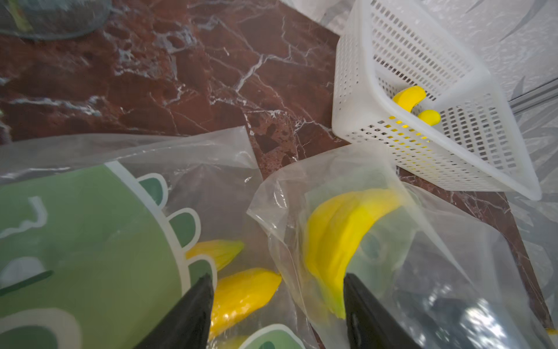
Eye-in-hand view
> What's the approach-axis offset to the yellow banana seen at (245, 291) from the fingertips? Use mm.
around 36 mm
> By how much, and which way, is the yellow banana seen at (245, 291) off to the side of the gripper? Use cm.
2.6 cm to the left
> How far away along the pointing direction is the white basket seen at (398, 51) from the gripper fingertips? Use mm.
around 366 mm
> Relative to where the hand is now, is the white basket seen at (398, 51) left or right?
right
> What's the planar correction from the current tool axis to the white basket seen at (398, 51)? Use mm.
228 mm to the right, then 113 mm up
